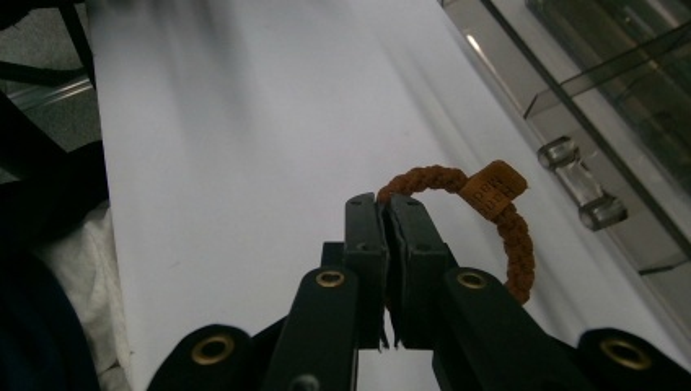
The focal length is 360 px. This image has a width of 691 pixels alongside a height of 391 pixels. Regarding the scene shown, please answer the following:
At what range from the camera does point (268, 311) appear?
171 mm

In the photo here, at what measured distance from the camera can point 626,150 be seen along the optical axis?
0.173m

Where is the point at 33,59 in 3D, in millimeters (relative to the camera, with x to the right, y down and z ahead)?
(-1157, -505, 1309)

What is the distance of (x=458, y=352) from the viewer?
0.205 ft

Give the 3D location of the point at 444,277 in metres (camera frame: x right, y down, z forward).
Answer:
(0.019, 0.016, 0.069)

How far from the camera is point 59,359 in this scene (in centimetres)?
27.3

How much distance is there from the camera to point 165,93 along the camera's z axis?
22.8cm

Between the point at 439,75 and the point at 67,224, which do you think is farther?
the point at 67,224

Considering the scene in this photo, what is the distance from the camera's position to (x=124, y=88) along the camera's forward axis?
0.234 meters

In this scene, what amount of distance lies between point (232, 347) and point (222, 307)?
0.131 m

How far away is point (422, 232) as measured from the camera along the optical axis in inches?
3.09

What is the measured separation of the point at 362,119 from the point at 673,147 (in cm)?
14.9

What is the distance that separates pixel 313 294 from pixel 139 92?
0.748 feet

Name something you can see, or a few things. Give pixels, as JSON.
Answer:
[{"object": "brown braided bracelet", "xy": [497, 215]}, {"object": "clear handle", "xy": [584, 184]}]

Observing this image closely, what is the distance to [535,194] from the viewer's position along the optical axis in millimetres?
173

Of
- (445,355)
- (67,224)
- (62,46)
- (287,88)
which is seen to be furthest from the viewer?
(62,46)

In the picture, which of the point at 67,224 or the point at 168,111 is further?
the point at 67,224

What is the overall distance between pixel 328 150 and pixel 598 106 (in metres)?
0.143
